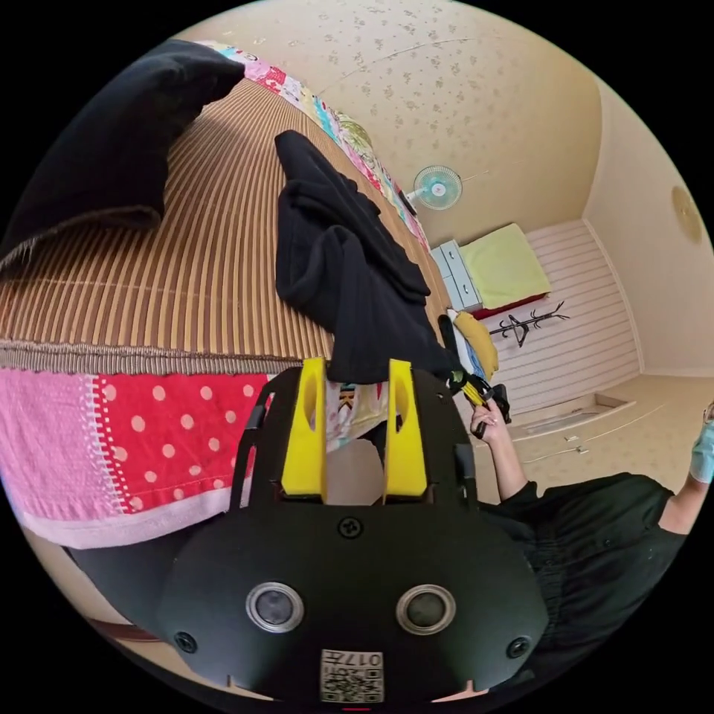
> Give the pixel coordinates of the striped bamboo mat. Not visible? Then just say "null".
(x=186, y=260)
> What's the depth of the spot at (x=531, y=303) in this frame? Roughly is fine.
201 cm
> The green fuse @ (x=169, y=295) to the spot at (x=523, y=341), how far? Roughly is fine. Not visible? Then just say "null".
null
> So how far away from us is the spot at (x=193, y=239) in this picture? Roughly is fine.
11 cm
